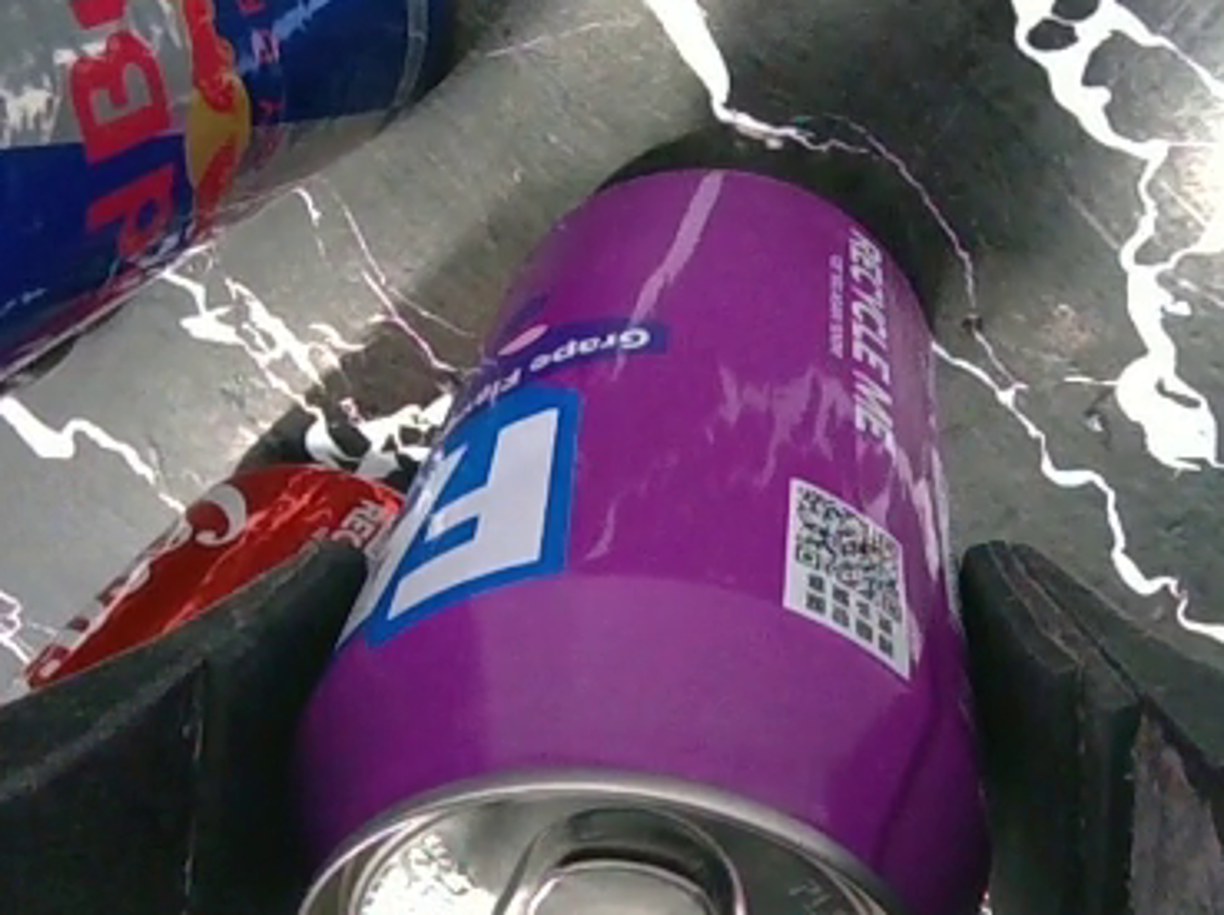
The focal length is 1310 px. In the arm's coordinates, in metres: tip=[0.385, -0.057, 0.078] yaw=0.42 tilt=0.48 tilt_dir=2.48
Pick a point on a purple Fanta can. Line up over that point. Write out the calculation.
Purple Fanta can: at (638, 774)
Going straight down, the gripper lands at: (668, 566)
Offset right in the image ≈ 0.012 m, after correcting for the viewing angle (in raw pixels, the point is left of the landing spot)
Offset up in the image ≈ 0.017 m, after correcting for the viewing angle (in raw pixels, the point is below the landing spot)
Image right, in the arm's axes = (cos(yaw), sin(yaw)) = (cos(0.42), sin(0.42)) = (0.913, 0.408)
Image up, in the arm's axes = (-sin(yaw), cos(yaw)) = (-0.408, 0.913)
Move = offset right * image right + offset up * image up = 0.012 * (0.913, 0.408) + 0.017 * (-0.408, 0.913) = (0.004, 0.020) m
New position = tip + move = (0.385, -0.057) + (0.004, 0.020) = (0.389, -0.037) m
Distance to move = sqrt(0.004^2 + 0.020^2) = 0.02040 m
Lined up before moving (within 0.02 m)? 0.02040 >= 0.02, so no
